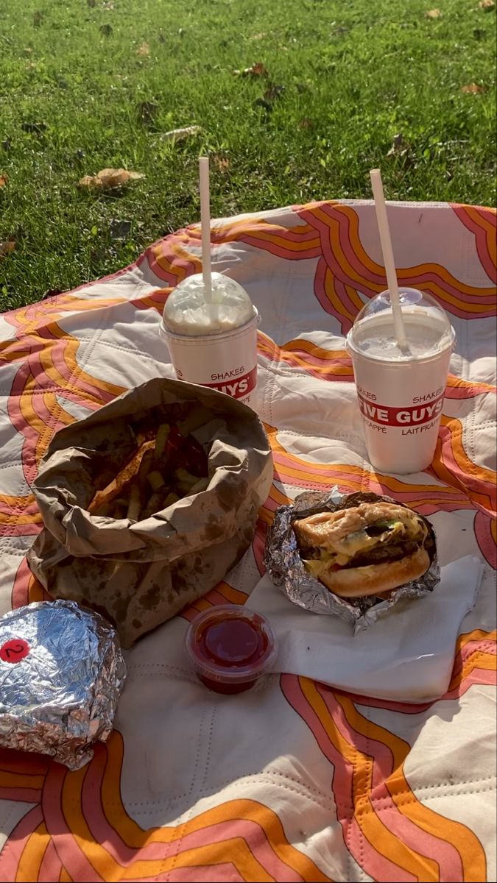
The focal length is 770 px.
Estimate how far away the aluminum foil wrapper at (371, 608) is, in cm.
60.5
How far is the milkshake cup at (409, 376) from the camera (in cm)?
72.1
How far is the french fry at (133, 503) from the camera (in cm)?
61.3
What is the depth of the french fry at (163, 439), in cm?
65.2
